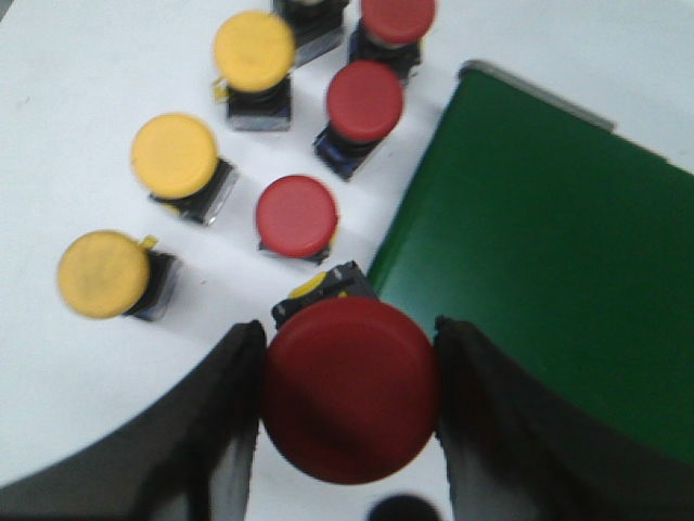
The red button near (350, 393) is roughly 1.5 inches across.
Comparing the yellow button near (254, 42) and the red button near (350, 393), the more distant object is the yellow button.
